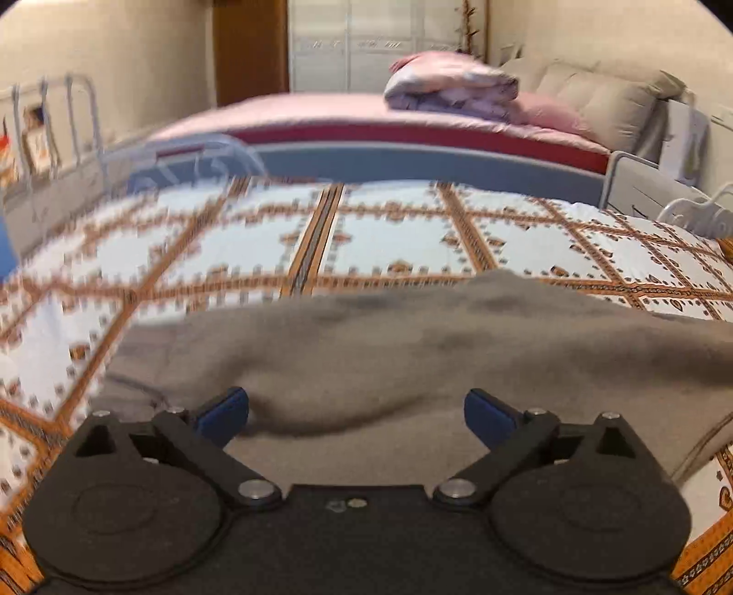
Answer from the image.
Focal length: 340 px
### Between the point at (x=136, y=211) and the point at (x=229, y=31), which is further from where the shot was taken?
the point at (x=229, y=31)

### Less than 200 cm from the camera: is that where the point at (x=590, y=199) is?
yes

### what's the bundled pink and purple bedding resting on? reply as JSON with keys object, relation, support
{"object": "bundled pink and purple bedding", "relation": "on", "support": "bed in the background"}

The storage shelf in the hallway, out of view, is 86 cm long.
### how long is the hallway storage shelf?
The hallway storage shelf is 86 cm long.

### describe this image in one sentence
A two-fingered gripper with blue pads faces a grey-brown cloth spread on a bed with a white and orange patterned cover, with another bed with pink bedding behind it.

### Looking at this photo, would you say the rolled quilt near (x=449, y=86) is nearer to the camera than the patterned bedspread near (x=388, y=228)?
no

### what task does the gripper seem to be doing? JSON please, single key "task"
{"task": "handling a grey-brown cloth laid on a bed, possibly to fold or straighten it"}

